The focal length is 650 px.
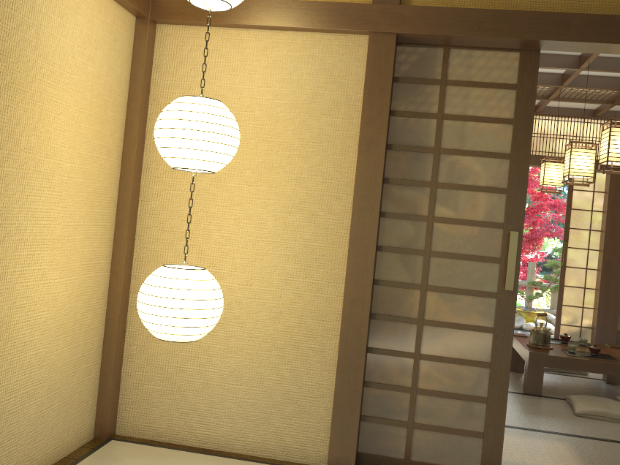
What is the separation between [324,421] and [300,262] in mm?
825

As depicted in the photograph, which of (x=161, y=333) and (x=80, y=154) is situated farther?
(x=80, y=154)

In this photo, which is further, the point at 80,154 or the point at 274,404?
the point at 274,404

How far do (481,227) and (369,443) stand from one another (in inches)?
50.3

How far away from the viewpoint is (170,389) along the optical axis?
3486 mm

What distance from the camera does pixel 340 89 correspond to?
10.9ft

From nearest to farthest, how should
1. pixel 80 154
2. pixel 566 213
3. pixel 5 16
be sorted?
pixel 5 16 → pixel 80 154 → pixel 566 213

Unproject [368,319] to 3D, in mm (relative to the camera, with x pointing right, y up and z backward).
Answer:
(296, -435, -3267)

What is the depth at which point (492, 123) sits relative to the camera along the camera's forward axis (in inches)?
132

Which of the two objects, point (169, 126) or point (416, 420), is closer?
point (169, 126)

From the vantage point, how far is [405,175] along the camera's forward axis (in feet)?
11.2

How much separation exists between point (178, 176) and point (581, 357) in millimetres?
3710

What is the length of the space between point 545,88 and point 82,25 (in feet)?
18.4

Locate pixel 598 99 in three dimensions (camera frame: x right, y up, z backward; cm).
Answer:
(330, 152, -734)

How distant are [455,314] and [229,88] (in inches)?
66.0

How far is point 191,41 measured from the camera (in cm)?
347

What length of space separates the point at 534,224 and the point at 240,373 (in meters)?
9.54

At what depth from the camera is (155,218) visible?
3500 mm

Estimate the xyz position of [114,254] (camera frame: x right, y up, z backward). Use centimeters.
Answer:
(-103, -11, -343)

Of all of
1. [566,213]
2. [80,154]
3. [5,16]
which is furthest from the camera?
[566,213]

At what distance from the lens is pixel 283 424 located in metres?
3.39

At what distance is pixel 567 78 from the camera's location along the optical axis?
646 cm

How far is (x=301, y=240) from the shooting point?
3370 mm
